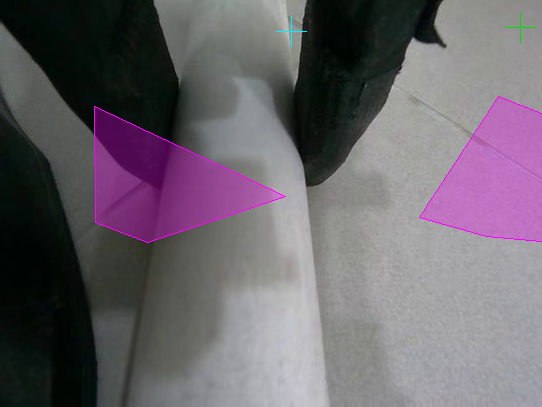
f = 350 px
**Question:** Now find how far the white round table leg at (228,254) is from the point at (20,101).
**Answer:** 9.8 cm

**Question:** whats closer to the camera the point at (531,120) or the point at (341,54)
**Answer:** the point at (341,54)

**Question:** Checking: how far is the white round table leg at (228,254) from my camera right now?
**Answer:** 6.2 cm

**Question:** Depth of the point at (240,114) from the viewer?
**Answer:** 7.6 cm

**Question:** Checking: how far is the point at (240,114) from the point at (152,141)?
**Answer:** 2.0 cm

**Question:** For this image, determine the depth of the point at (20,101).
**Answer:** 11.2 cm

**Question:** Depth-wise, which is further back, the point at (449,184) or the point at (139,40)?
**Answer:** the point at (449,184)

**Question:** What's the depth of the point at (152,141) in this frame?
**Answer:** 7.4 cm

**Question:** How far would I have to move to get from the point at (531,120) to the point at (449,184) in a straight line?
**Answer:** 5.3 cm

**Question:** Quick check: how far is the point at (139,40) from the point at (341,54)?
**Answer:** 3.8 cm

